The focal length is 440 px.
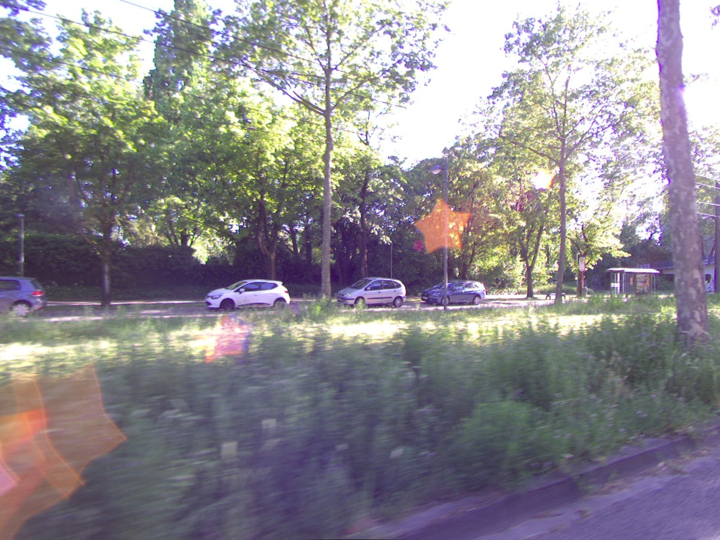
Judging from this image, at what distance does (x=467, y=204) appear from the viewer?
3215 cm

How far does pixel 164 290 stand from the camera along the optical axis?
92.4 feet

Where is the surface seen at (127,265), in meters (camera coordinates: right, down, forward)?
(-14.71, -0.29, 27.91)

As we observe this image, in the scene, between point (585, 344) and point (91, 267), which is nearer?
point (585, 344)

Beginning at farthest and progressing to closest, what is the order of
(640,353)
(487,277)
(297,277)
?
(487,277) > (297,277) > (640,353)

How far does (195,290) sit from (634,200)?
76873 mm

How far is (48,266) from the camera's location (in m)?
26.4

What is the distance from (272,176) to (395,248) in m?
14.5

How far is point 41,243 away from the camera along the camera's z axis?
25465 millimetres

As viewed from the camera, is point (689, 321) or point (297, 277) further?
point (297, 277)

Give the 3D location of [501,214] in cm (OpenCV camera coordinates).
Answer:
(1013, -384, 3196)

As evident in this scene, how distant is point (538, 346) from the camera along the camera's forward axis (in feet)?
15.8

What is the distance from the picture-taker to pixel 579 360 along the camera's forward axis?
493 centimetres

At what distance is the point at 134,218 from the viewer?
112 ft

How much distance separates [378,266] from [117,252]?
1898cm

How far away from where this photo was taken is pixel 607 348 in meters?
5.81

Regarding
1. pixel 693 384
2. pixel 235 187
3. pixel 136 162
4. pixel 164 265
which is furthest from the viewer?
pixel 164 265

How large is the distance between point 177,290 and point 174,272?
5.58 ft

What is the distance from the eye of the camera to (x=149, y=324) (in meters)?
10.6

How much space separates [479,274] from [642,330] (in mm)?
42418

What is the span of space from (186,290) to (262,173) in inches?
437

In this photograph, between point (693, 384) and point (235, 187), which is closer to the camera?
point (693, 384)

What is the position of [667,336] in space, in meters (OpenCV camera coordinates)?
(3.96, 0.83, 5.75)
